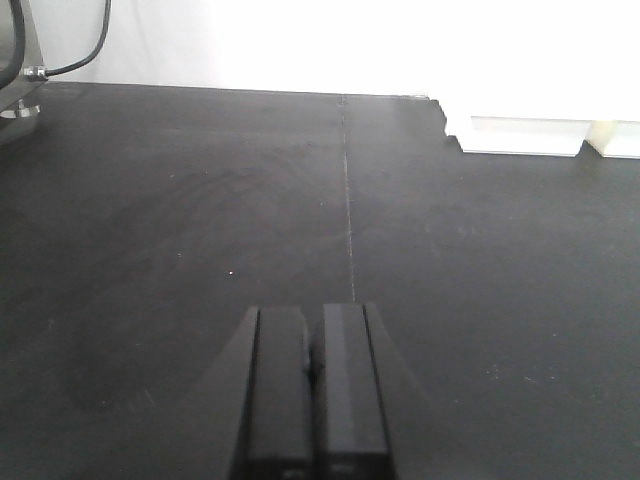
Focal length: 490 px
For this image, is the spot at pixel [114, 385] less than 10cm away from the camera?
Nope.
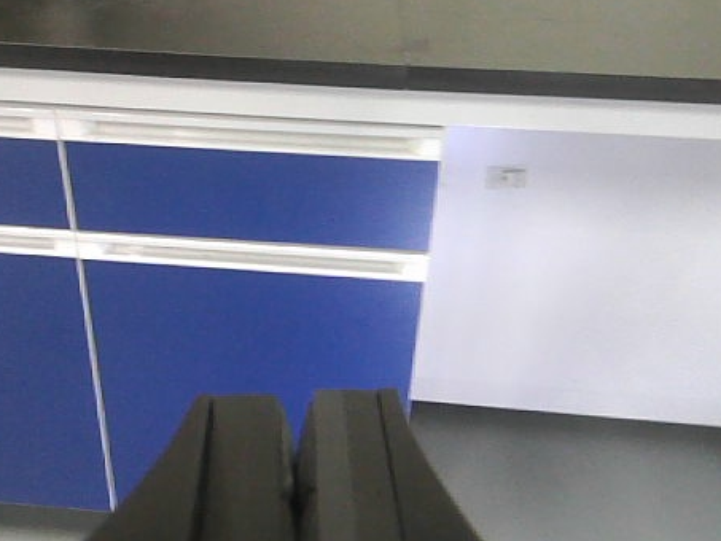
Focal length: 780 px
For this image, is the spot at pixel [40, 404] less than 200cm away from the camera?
Yep.
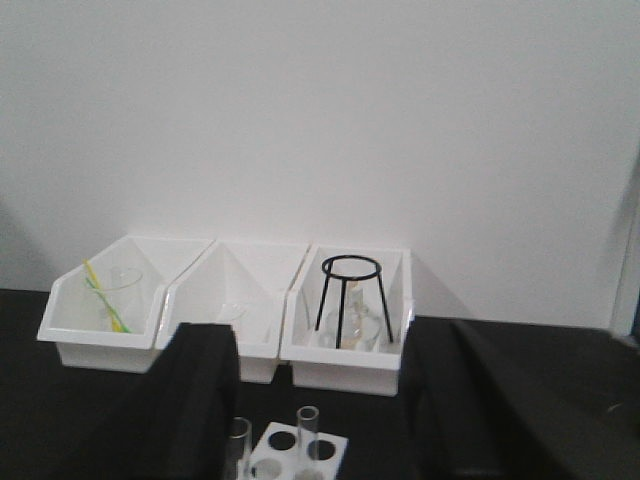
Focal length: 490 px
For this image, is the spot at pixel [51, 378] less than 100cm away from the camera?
Yep.
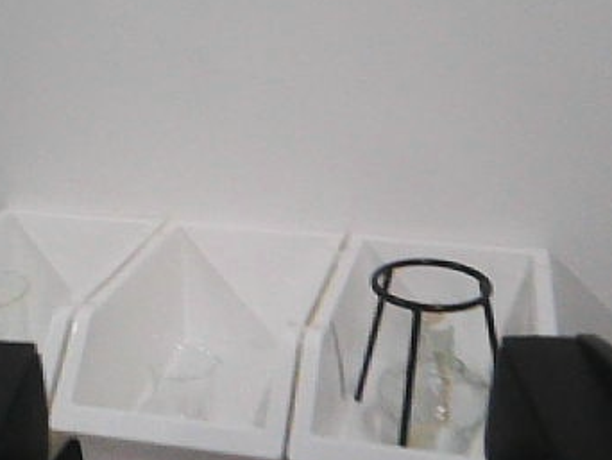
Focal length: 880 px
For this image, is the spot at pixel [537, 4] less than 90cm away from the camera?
Yep.
